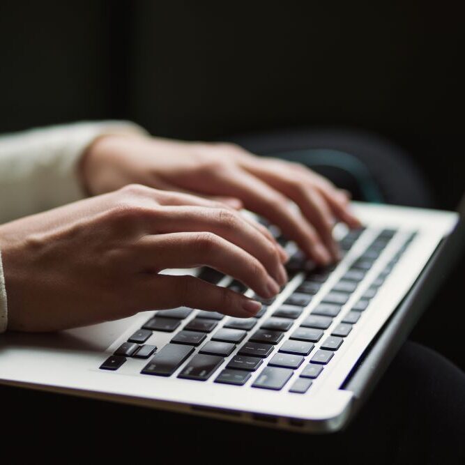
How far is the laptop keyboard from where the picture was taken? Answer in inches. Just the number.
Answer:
25.1
